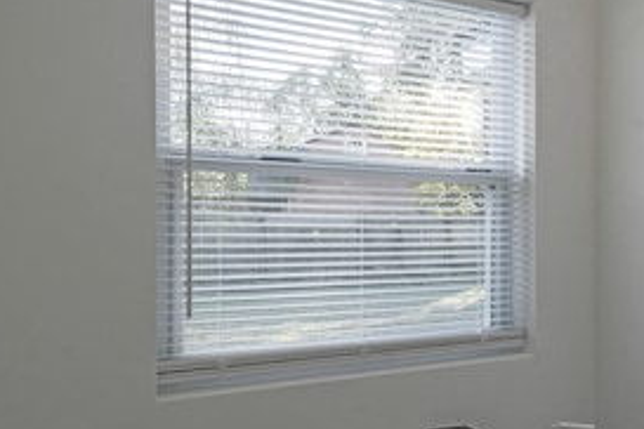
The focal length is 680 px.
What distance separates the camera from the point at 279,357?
1875 mm

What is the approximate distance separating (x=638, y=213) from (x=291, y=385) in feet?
3.89

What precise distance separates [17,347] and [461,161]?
4.19 ft

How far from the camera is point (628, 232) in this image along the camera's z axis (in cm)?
205

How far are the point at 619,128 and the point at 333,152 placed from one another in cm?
95

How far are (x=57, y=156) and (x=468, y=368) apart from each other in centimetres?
122

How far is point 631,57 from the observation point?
2.08 m

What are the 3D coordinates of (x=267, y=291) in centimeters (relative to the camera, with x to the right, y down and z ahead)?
(-13, 21, 190)

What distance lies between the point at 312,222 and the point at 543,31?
0.99 m

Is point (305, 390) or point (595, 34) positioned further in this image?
point (595, 34)

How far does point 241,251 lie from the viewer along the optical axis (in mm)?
1885

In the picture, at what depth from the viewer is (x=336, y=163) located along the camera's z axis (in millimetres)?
1960

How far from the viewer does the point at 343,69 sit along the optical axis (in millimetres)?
1989

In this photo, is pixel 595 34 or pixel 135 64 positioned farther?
pixel 595 34

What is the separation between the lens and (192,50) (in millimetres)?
1859

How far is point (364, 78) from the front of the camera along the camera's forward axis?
2009mm

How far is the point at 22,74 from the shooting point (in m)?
1.69

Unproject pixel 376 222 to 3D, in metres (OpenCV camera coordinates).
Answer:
(0.17, 0.03, 2.02)

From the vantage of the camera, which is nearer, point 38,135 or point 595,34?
point 38,135

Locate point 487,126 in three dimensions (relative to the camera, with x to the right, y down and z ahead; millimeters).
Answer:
(541, -284, 2155)

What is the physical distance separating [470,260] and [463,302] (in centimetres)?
14
